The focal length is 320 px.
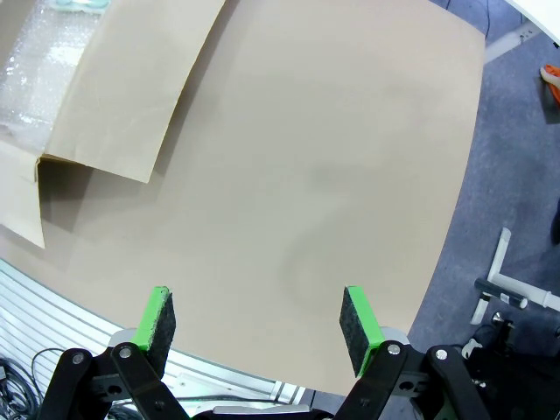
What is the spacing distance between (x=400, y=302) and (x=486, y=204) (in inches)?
49.21

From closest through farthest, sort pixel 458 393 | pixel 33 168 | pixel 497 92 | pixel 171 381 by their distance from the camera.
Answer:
pixel 458 393 < pixel 33 168 < pixel 171 381 < pixel 497 92

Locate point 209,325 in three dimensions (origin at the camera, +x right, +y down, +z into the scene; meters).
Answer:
(-0.092, 0.140, 0.384)

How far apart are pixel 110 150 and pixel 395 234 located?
355 millimetres

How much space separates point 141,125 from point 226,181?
0.121 m

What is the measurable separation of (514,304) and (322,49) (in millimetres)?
1259

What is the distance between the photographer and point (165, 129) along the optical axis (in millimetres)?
339

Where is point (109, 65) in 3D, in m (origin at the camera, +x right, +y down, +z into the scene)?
(-0.187, -0.165, 0.282)

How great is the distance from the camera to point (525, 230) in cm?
132.3

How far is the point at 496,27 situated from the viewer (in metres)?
1.269

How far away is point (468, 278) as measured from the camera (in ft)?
4.327

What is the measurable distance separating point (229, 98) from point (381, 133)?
19.4cm

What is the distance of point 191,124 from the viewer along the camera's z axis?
36.8 cm

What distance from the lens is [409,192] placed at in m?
0.383

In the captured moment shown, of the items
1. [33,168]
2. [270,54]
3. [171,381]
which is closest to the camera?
[33,168]

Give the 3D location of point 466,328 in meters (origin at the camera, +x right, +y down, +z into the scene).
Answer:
(0.940, 0.568, 1.336)

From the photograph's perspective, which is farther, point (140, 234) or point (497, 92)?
point (497, 92)

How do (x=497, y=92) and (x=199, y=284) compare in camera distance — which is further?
(x=497, y=92)

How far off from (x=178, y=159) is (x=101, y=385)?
322 millimetres

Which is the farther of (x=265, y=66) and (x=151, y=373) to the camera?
(x=265, y=66)

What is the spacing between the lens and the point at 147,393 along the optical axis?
0.231ft

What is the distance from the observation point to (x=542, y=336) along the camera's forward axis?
4.525 feet

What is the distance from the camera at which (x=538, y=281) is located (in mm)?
1347
